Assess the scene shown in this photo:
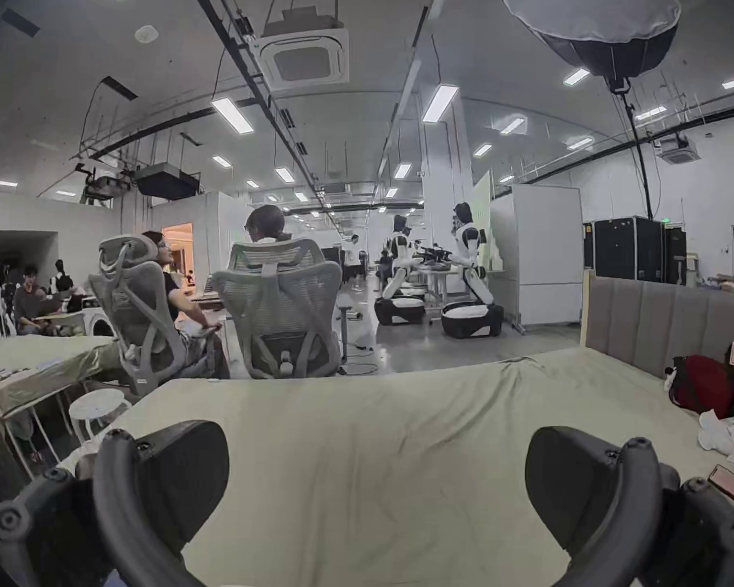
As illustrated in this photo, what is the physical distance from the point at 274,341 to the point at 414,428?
0.719m

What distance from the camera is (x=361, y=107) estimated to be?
5717mm

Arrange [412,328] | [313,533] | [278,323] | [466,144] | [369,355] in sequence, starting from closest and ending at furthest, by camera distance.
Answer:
[313,533] < [278,323] < [369,355] < [412,328] < [466,144]

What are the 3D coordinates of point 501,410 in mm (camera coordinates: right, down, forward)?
(395, 346, 693)

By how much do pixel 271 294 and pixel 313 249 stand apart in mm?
238

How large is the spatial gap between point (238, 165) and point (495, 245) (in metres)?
7.256

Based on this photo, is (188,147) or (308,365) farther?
(188,147)

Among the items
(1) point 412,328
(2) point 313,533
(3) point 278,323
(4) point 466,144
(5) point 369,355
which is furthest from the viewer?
(4) point 466,144

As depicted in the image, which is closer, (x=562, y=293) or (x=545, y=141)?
(x=562, y=293)

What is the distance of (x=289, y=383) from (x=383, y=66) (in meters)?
5.753

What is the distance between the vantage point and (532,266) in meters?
2.808

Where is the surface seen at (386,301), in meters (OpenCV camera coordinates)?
(0.270, 0.105, 3.739)

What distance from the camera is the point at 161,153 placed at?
16.913 ft

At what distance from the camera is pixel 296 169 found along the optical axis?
23.814 feet

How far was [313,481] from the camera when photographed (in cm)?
48.2

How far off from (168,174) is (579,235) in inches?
299.29

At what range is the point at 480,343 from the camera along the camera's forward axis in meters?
2.695

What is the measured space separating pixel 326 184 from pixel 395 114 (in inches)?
131.12

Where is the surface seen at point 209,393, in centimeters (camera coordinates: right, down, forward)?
(-60.9, 37.9, 89.4)

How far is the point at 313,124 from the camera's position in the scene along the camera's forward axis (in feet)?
20.797

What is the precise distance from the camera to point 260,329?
1.097 meters

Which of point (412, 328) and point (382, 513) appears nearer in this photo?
point (382, 513)

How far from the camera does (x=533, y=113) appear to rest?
209.99 inches
